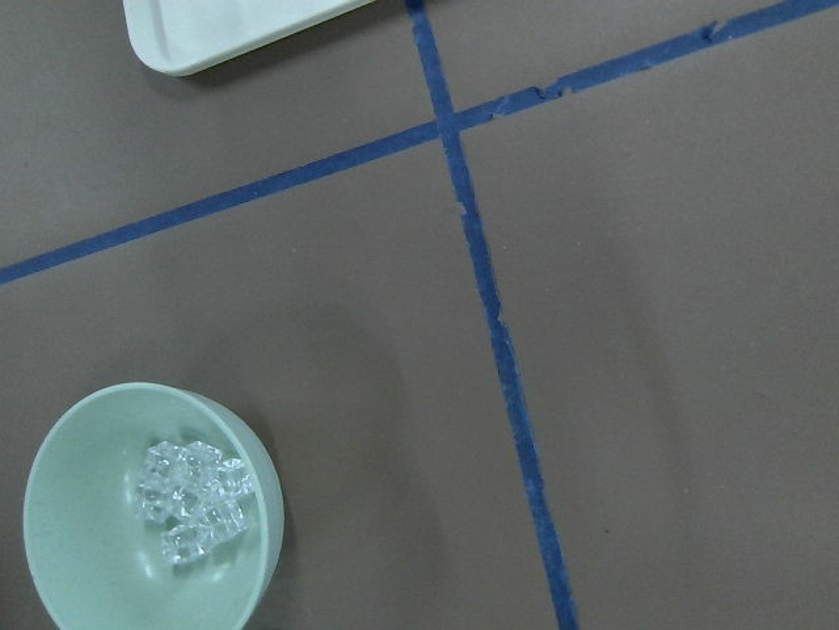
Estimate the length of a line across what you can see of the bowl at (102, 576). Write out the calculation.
Actual span ≈ 13.4 cm
Edge pixels: (24, 506), (282, 506)
Apparent span = 282 − 24 = 258 px
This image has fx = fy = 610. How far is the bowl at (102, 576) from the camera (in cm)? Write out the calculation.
Distance = focal length × actual span ÷ apparent span = 610 × 13.4 ÷ 258 = 31.7 cm
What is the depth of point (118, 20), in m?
0.373
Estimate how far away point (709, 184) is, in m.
0.283
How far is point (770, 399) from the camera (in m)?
0.273
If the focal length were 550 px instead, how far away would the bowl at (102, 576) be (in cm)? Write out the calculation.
Distance = focal length × actual span ÷ apparent span = 550 × 13.4 ÷ 258 = 28.6 cm
